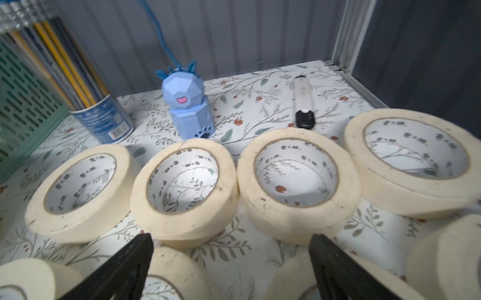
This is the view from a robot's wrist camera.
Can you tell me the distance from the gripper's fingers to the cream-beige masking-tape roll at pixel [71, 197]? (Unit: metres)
0.257 m
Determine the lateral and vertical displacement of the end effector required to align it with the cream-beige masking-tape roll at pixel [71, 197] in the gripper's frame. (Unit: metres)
0.221 m to the left / 0.071 m down
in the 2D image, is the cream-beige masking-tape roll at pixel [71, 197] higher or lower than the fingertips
higher
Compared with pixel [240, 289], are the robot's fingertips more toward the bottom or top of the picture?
top
